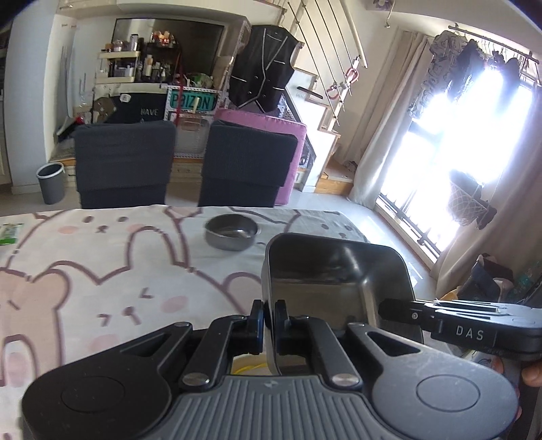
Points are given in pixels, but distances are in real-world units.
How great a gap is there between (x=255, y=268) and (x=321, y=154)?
2168 millimetres

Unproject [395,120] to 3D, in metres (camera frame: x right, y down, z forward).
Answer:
(1.377, -1.392, 2.270)

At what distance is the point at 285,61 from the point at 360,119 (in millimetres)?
1537

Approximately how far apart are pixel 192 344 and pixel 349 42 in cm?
249.1

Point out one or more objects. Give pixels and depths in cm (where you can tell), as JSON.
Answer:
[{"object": "square steel tray", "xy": [335, 271], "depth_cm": 21.5}, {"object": "cloth", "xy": [102, 271], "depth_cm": 38.9}, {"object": "round steel bowl", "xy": [231, 232]}, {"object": "grey bin", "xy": [51, 183]}]

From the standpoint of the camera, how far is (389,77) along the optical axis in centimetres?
225.2

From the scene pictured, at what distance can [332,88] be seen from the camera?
1888 millimetres

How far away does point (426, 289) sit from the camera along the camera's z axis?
199.2 centimetres

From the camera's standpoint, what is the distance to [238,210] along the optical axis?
2.127 ft

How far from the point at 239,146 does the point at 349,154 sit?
2.423 meters

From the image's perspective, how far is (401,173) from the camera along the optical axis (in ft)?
8.550

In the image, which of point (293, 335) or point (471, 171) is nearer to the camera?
point (293, 335)

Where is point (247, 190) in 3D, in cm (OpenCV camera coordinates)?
(-10.4, -26.1, 114.0)

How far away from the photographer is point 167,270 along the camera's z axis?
44.1cm

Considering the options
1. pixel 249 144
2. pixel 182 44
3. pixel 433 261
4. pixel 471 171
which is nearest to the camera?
pixel 249 144

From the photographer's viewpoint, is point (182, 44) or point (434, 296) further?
point (434, 296)

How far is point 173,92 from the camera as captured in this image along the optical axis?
59.29 inches

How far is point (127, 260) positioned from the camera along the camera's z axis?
42.6cm
